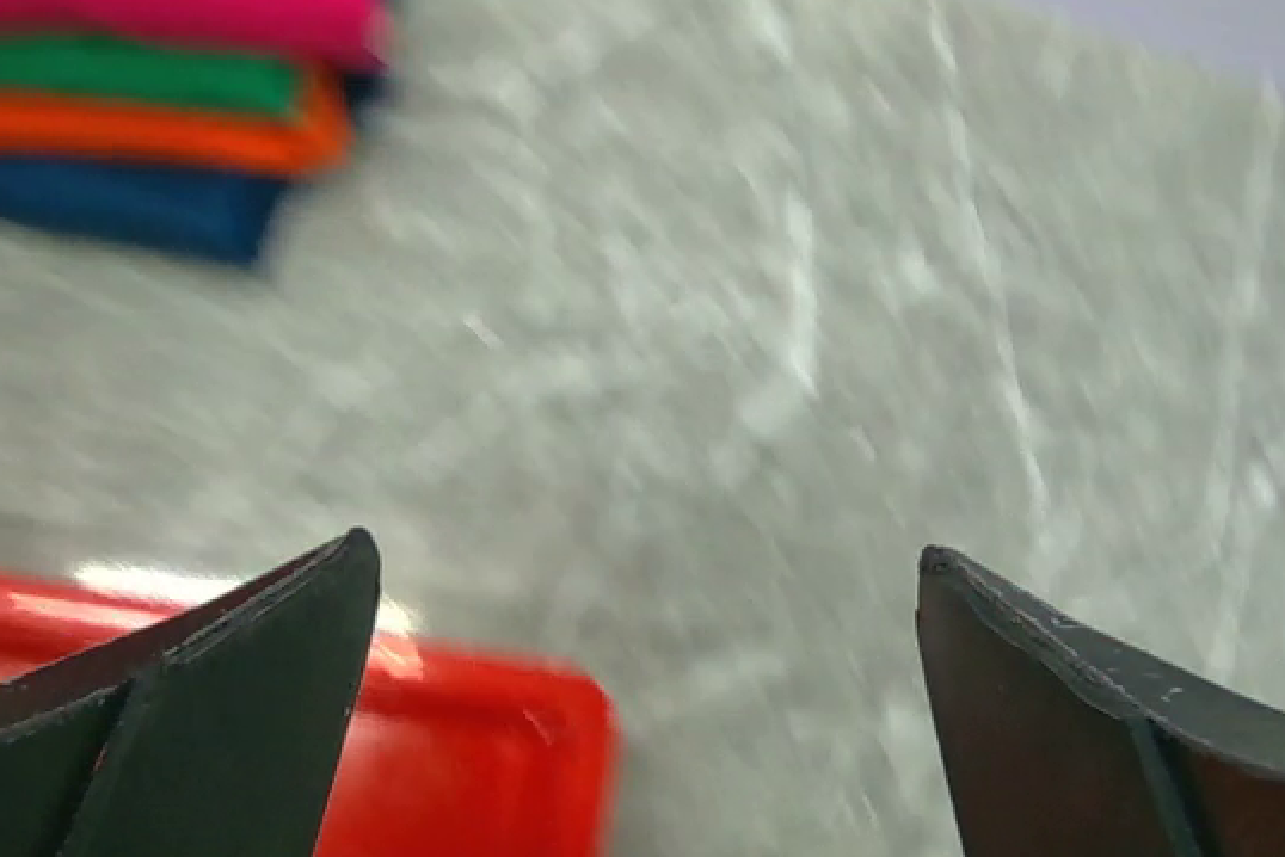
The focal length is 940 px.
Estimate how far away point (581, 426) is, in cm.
39.5
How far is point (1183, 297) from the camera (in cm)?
51.4
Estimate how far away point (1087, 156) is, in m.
0.523
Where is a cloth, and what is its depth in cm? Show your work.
Position in the image: (103, 65)
Edges: (109, 98), (114, 37)
Size in the image = √((114 − 109)² + (98 − 37)²) = 61 px
Physical size ≈ 2.0 cm
Distance from the camera = focal length × physical size ÷ size in the image = 940 × 2.0 ÷ 61 = 30.8 cm
